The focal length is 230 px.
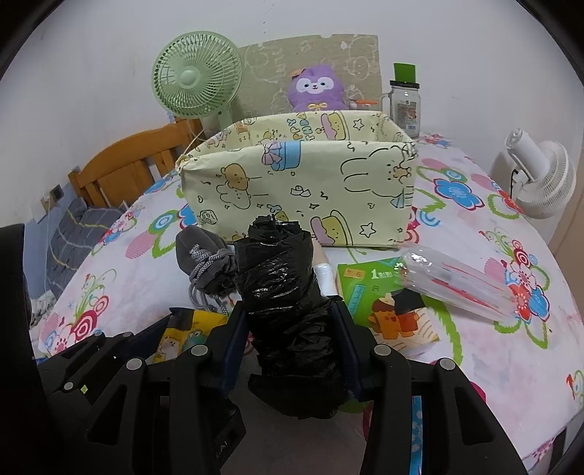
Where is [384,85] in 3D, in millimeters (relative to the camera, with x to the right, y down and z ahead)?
(259, -453, 455)

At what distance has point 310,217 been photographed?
17.9cm

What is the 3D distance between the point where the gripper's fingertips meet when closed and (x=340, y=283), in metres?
0.038

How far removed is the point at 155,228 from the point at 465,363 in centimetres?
38.1

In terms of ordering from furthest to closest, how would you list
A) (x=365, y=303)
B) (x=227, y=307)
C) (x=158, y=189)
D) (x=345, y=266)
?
1. (x=158, y=189)
2. (x=227, y=307)
3. (x=345, y=266)
4. (x=365, y=303)

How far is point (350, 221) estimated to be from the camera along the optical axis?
174 millimetres

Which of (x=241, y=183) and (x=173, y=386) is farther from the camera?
(x=241, y=183)

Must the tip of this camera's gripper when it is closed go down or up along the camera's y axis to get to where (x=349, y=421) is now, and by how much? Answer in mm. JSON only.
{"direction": "down", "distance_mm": 62}

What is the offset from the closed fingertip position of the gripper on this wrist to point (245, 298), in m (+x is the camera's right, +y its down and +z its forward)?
(-0.022, -0.014, -0.025)

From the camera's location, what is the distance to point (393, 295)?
5.09 inches

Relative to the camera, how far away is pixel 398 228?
6.65 inches

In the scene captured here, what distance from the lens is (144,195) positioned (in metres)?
0.403

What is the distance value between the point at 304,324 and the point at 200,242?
105 mm

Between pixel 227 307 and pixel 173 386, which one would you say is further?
pixel 227 307

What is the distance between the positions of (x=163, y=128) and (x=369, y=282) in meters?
0.784

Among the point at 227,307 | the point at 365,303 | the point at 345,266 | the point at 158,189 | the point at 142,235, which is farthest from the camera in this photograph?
the point at 158,189

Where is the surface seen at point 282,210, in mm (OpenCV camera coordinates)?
(-6, -32, 181)

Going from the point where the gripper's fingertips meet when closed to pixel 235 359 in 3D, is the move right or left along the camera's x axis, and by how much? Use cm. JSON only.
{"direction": "left", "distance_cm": 2.3}

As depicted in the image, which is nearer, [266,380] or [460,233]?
[266,380]

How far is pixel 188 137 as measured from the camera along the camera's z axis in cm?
60.4

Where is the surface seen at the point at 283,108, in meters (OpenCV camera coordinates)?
(-0.021, -0.409, 0.557)

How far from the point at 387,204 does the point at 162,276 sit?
0.739 ft

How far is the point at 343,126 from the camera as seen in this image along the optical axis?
24.6cm

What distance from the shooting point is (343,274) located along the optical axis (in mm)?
148

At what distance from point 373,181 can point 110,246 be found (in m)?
0.379

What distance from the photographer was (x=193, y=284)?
0.165 metres

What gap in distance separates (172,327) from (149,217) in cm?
26.2
